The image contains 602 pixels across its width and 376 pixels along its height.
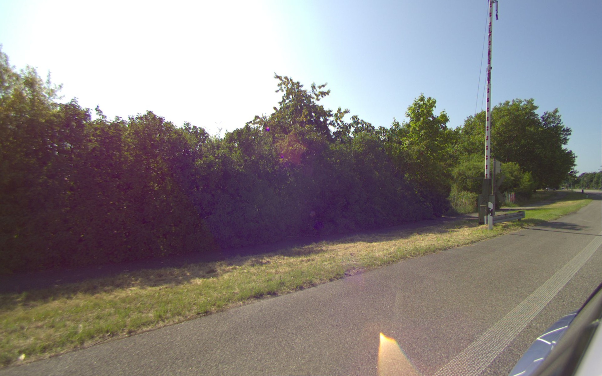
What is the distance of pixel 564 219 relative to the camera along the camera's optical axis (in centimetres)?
1523

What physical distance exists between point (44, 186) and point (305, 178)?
807cm

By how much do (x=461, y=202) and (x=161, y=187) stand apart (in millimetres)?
22808

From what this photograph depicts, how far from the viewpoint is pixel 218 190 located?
9693 millimetres

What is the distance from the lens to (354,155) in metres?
14.8

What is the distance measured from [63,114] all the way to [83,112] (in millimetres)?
452

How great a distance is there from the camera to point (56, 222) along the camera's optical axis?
7.00 meters

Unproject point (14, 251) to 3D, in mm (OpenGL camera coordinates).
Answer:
(-5906, -1339, -6499)

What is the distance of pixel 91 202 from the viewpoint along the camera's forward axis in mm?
7444

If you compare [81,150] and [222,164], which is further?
[222,164]

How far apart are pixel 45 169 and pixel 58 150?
0.95 meters

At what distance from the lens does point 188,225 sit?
8.82 meters

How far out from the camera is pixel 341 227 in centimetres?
1262

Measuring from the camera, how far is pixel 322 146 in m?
12.8

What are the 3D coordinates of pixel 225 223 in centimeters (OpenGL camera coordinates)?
(-213, -111, -925)

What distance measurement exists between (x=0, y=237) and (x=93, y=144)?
8.46 feet

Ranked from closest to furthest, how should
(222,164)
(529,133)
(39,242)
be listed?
1. (39,242)
2. (222,164)
3. (529,133)

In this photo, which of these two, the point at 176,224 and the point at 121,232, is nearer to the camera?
the point at 121,232

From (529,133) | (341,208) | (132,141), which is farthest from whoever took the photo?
(529,133)

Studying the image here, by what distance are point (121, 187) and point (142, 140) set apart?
4.30 feet

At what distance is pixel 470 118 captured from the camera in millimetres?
66060

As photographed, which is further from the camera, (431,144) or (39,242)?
(431,144)

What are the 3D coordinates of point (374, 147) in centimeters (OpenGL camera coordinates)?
(376, 173, -1513)
